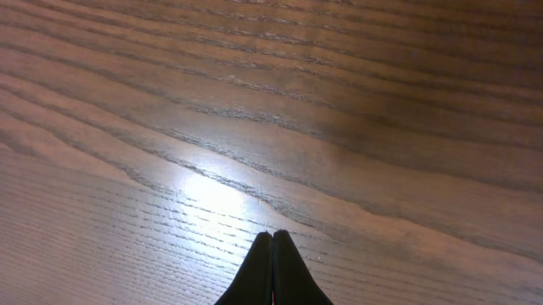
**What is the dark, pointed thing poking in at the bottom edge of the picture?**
The tips of the gripper

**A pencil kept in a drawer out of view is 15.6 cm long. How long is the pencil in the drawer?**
The pencil in the drawer is 15.6 cm long.

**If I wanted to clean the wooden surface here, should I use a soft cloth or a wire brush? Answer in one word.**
Cloth

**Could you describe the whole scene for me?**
The view is filled by a brown wooden surface with dark grain lines running diagonally across it. A bright patch of reflected light shows on the left side, and the dark tips of a gripper come in from the bottom. Nothing appears to be resting on the surface.

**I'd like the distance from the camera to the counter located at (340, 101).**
about 4.9 inches

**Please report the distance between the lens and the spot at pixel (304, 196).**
about 5.5 inches

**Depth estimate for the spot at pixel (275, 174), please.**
about 5.5 inches

